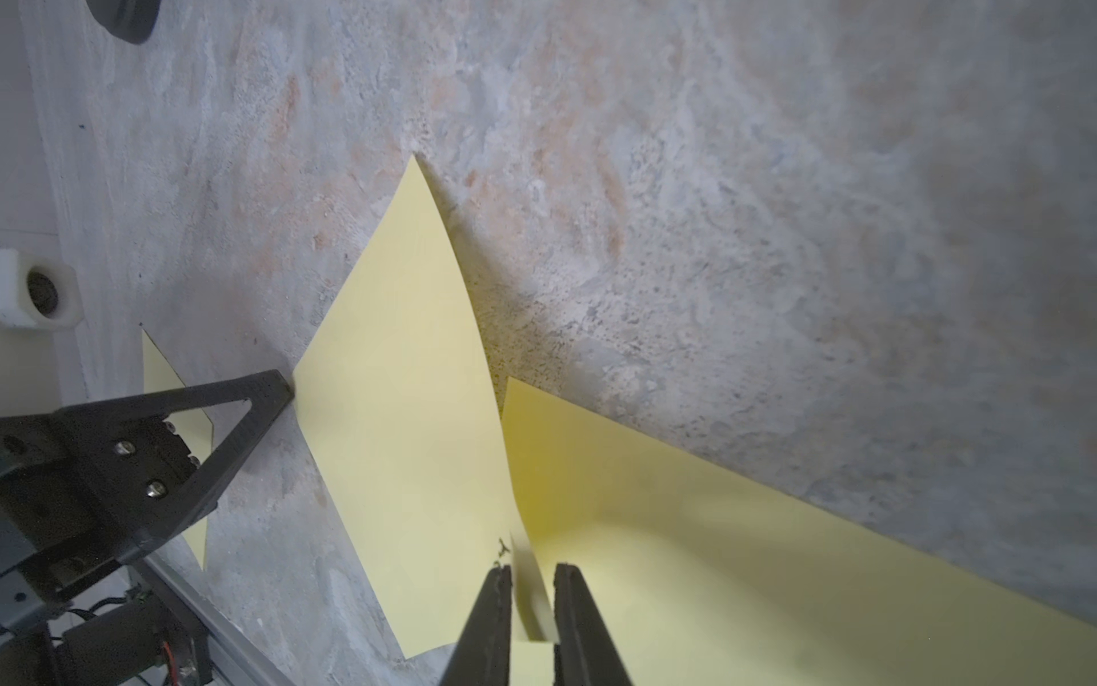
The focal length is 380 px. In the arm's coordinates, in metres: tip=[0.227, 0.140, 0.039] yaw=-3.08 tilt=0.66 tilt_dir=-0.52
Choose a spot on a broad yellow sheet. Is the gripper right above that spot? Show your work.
Broad yellow sheet: pixel (744, 589)
Going straight down, the gripper lands at: (539, 577)
Offset right in the image ≈ 0.043 m
Offset up in the image ≈ -0.004 m
Image right, in the arm's axes = (cos(yaw), sin(yaw)) = (cos(-3.08), sin(-3.08)) = (-0.998, -0.062)
Image up, in the arm's axes = (-sin(yaw), cos(yaw)) = (0.062, -0.998)
Move = offset right × image right + offset up × image up = 0.043 × (-0.998, -0.062) + (-0.004) × (0.062, -0.998) = (-0.043, 0.001) m
Goal = tip + move = (0.227, 0.140) + (-0.043, 0.001) = (0.184, 0.141) m
Distance to move = √((-0.043)² + 0.001²) = 0.043 m
Lined up (within 0.02 m)? 0.043 ≥ 0.02, so no
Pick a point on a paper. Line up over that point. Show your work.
Paper: pixel (397, 413)
Going straight down, the gripper lands at: (539, 577)
Offset right in the image ≈ -0.086 m
Offset up in the image ≈ 0.023 m
Image right, in the arm's axes = (cos(yaw), sin(yaw)) = (cos(-3.08), sin(-3.08)) = (-0.998, -0.062)
Image up, in the arm's axes = (-sin(yaw), cos(yaw)) = (0.062, -0.998)
Move = offset right × image right + offset up × image up = -0.086 × (-0.998, -0.062) + 0.023 × (0.062, -0.998) = (0.087, -0.018) m
Goal = tip + move = (0.227, 0.140) + (0.087, -0.018) = (0.314, 0.122) m
Distance to move = √(0.087² + (-0.018)²) = 0.089 m
Lined up to begin with (within 0.02 m)? 0.089 ≥ 0.02, so no
